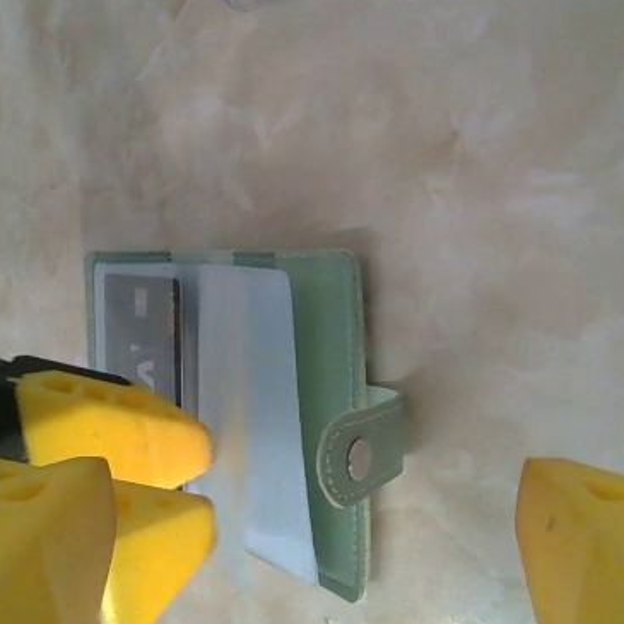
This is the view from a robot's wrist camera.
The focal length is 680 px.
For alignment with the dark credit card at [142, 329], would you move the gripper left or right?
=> The answer is left.
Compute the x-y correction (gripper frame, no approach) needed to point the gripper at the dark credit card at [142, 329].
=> It's 0.067 metres left and 0.074 metres down in the gripper's frame.
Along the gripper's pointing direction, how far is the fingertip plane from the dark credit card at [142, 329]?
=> 0.153 metres.
